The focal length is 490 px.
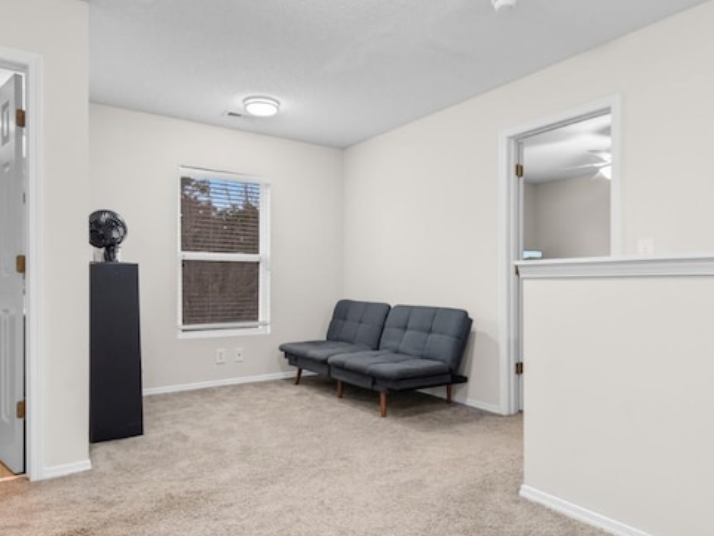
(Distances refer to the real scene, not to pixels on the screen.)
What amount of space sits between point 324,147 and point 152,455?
12.3 ft

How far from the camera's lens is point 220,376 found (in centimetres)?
475

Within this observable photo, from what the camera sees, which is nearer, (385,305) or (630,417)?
(630,417)

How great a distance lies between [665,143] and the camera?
286 centimetres

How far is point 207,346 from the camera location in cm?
470

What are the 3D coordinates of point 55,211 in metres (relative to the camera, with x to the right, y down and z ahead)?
(-1.55, -0.29, 2.52)

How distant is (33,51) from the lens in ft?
8.16

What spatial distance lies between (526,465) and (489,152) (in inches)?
98.1

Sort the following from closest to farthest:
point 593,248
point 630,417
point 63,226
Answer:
1. point 630,417
2. point 63,226
3. point 593,248

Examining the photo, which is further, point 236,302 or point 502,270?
point 236,302

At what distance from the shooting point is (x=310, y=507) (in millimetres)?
2185

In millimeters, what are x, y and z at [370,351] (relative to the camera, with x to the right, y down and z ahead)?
(118, 746, 4395)

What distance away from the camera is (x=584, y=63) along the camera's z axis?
3.28 meters

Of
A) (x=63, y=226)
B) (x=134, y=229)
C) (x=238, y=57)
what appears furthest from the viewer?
(x=134, y=229)

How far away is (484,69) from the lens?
3.54 meters

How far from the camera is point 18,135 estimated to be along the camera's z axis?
8.27 feet

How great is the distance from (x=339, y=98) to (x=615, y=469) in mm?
3305

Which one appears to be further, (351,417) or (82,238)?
(351,417)

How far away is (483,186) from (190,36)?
7.83 feet

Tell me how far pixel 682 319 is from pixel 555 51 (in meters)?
2.18

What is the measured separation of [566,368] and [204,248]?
3.65 metres

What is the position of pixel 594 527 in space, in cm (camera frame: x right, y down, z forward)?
(97, 106, 200)

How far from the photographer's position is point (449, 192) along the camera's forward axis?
432 cm
